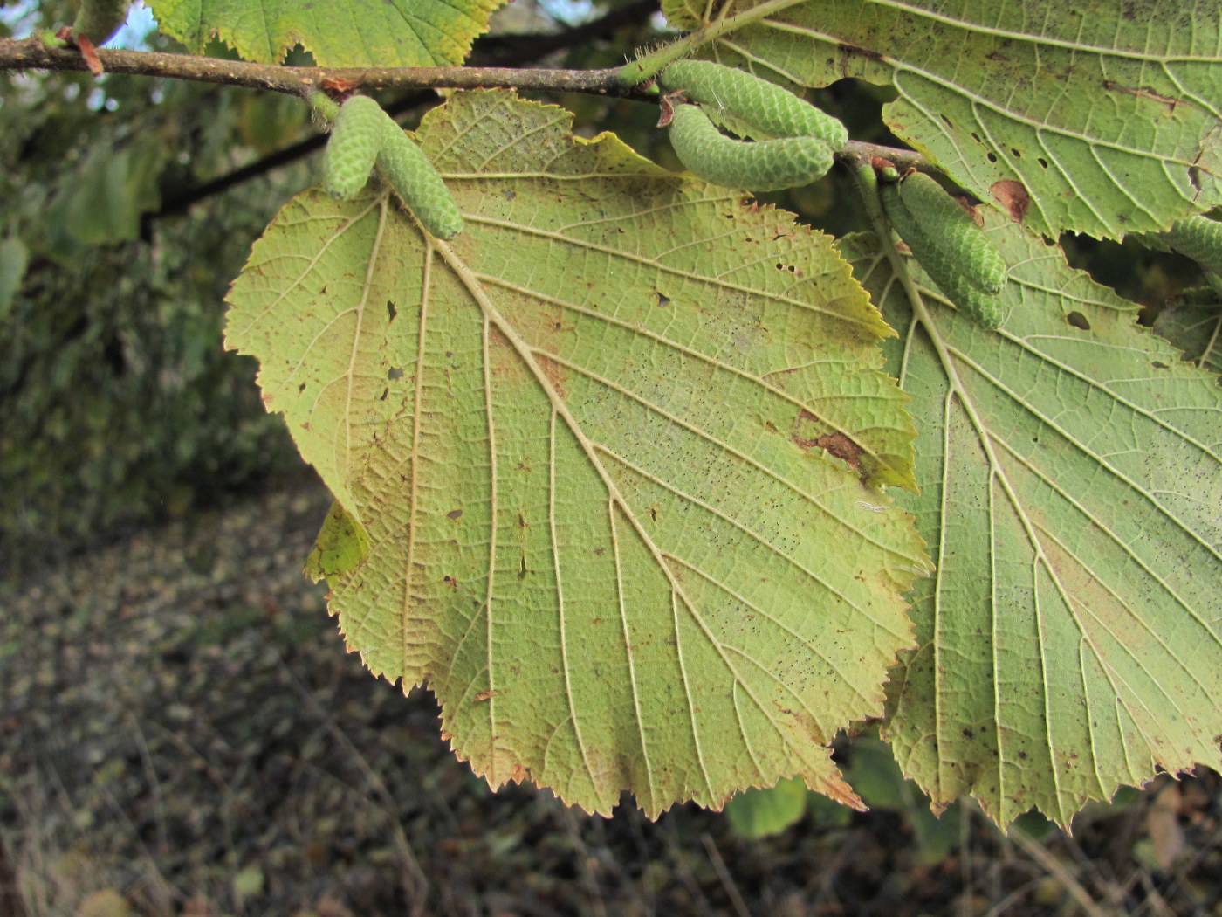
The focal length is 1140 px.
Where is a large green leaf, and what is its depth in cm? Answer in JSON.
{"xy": [594, 464], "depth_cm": 14.5}
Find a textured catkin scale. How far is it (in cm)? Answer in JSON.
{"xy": [751, 101], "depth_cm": 13.2}
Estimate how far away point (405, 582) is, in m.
0.14
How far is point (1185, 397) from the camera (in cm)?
15.7
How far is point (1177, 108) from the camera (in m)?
0.14
